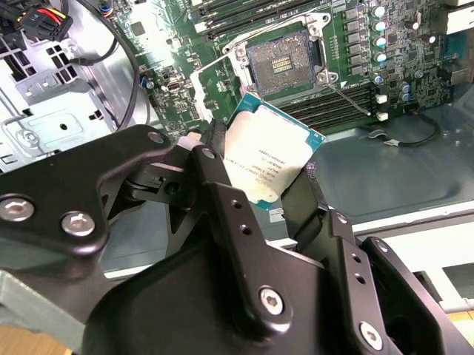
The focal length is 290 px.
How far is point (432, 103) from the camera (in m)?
0.306
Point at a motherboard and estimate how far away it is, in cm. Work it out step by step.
Position in the image: (341, 64)
Edge pixels: (141, 69), (455, 69)
Span in the image = 455 - 141 = 314 px
Physical span ≈ 30.0 cm
Depth = focal length · physical span / span in the image = 290 · 30.0 / 314 = 27.7 cm
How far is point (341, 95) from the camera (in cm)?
30.3
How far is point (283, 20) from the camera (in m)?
0.265
